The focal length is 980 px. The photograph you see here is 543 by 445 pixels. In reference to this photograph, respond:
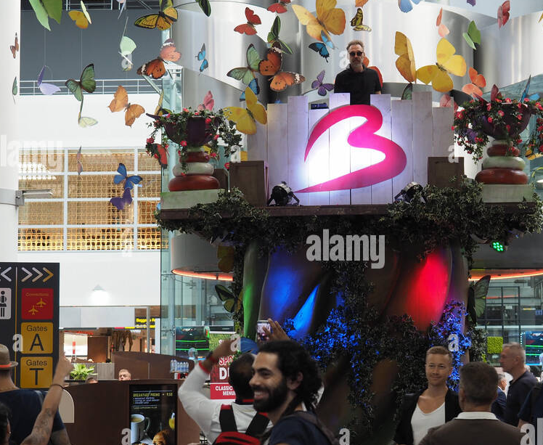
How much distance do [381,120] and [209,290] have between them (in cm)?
993

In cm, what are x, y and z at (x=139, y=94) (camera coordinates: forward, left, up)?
(2628, 346, 336)

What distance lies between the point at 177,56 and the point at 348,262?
220 centimetres

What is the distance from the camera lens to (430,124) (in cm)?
853

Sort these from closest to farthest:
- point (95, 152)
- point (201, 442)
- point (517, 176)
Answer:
1. point (517, 176)
2. point (201, 442)
3. point (95, 152)

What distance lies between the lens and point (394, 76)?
640 inches

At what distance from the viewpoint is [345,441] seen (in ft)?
24.9

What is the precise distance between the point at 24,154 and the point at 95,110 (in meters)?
2.92

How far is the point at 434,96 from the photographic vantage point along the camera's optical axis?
1577 centimetres

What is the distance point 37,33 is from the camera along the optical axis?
28717 mm

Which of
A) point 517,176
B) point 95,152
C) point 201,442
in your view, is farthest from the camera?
point 95,152

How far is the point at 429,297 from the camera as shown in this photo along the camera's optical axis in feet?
27.3

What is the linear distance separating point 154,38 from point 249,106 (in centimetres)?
1991

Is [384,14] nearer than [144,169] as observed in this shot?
Yes

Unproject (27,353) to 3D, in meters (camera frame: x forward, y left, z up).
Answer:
(7.23, 1.77, -0.96)

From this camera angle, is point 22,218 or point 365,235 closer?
point 365,235

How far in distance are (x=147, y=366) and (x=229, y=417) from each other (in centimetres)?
951

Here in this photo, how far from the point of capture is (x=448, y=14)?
16713mm

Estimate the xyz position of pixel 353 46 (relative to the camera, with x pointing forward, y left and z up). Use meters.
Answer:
(9.17, -0.77, 1.63)

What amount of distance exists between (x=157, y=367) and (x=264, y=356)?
11647 millimetres

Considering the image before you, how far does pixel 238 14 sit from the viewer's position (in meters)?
17.4

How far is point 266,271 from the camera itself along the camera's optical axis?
858 centimetres

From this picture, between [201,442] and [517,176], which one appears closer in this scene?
[517,176]
